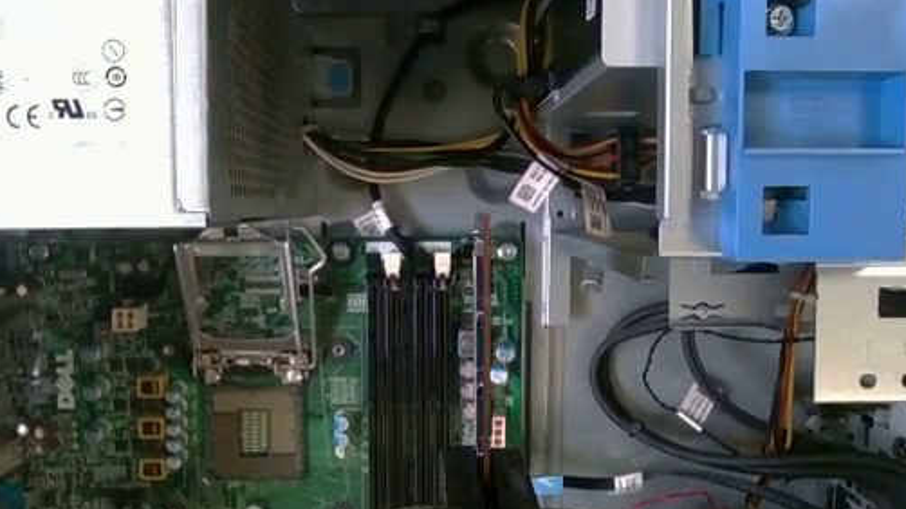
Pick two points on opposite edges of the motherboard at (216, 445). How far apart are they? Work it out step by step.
True size ≈ 22.3 cm
Endpoints: (22, 453), (523, 434)
Apparent size = √((523 - 22)² + (453 - 434)²) = 501 px
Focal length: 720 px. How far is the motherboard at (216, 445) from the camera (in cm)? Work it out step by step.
Depth = focal length · true size / apparent size = 720 · 22.3 / 501 = 32.0 cm
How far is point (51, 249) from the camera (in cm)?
30.9
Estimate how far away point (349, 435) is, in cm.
31.5
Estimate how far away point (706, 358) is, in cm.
31.7
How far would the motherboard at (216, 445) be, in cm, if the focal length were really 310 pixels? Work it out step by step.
Depth = focal length · true size / apparent size = 310 · 22.3 / 501 = 13.8 cm
